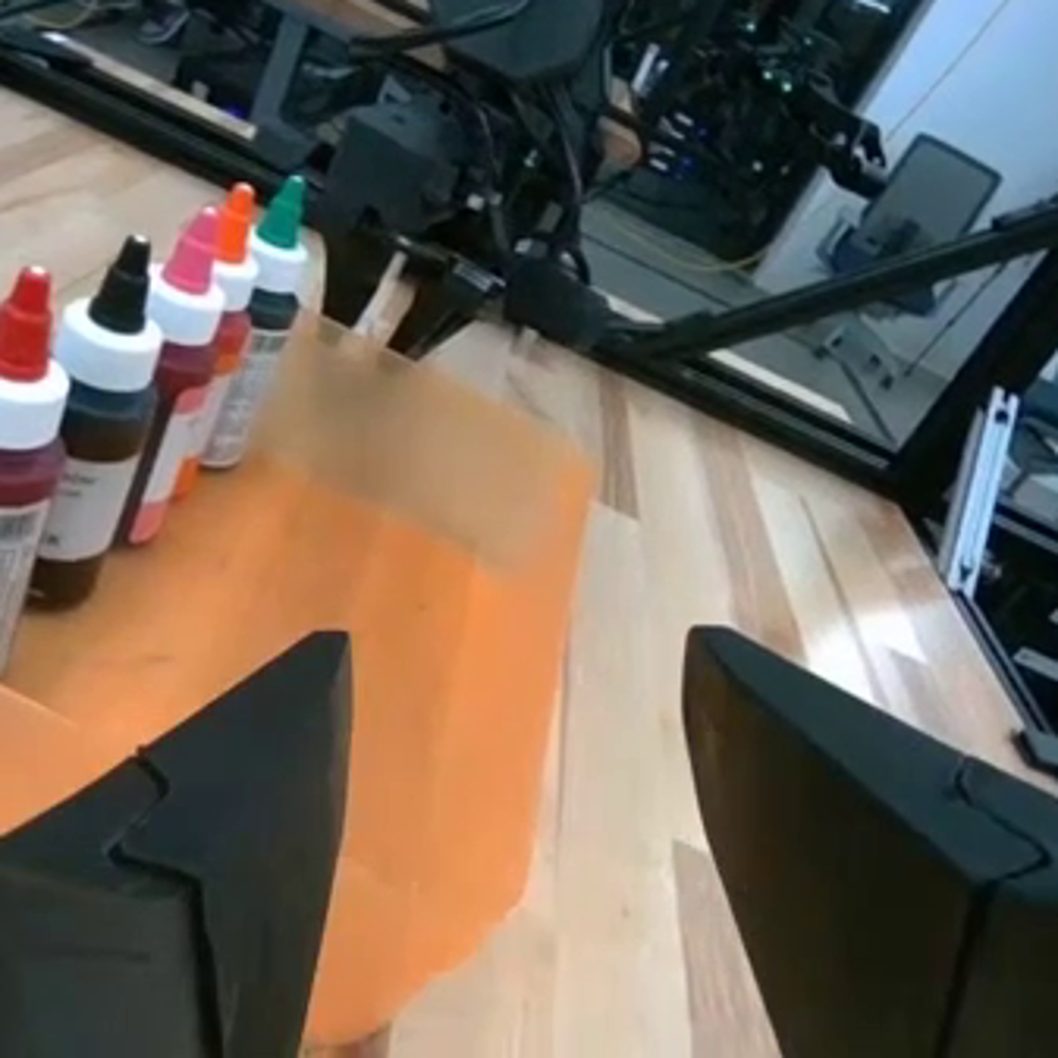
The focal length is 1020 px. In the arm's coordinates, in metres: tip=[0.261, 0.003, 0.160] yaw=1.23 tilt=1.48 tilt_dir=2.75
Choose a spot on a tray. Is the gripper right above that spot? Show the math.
Tray: at (507, 773)
Spot straight below the gripper: below the image
Gap right in the image: about 0.057 m
Gap up in the image: about 0.121 m
Image right, in the arm's axes = (cos(yaw), sin(yaw)) = (cos(1.23), sin(1.23)) = (0.334, 0.942)
Image up, in the arm's axes = (-sin(yaw), cos(yaw)) = (-0.942, 0.334)
Move = gap right * image right + gap up * image up = 0.057 * (0.334, 0.942) + 0.121 * (-0.942, 0.334) = (-0.095, 0.094) m
Target = tip + move = (0.261, 0.003) + (-0.095, 0.094) = (0.166, 0.097) m
Length of the move = sqrt((-0.095)^2 + 0.094^2) = 0.134 m
Lined up (within 0.02 m)? 0.134 >= 0.02, so no
